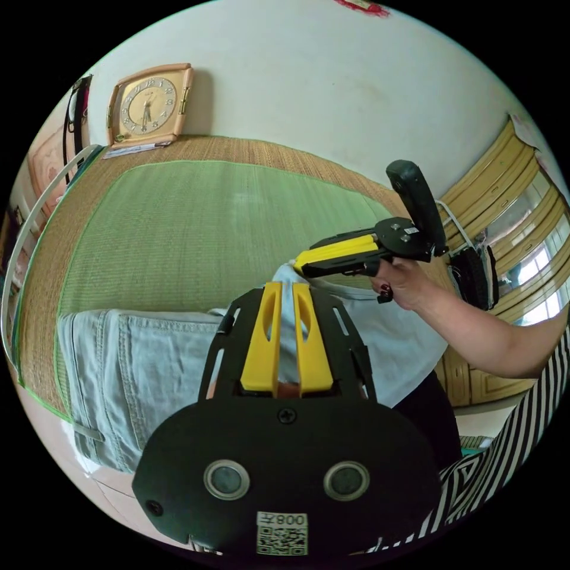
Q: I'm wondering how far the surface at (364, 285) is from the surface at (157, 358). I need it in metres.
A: About 0.547 m, straight-line.
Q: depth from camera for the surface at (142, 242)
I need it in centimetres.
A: I'd say 31.4 cm.
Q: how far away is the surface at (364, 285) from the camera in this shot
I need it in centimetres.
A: About 48.2 cm.
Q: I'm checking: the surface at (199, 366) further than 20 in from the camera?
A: no
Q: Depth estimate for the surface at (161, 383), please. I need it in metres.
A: Depth: 0.202 m.
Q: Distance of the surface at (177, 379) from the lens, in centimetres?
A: Looks like 21.6 cm.
